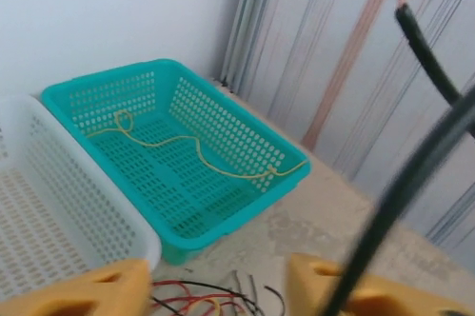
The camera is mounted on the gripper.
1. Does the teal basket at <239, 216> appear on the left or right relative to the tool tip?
Right
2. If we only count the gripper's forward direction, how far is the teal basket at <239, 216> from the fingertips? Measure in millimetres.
283 mm
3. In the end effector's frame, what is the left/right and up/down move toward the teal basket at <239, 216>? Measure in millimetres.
Right: 30 mm; down: 206 mm
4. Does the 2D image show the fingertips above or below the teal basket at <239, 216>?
Below
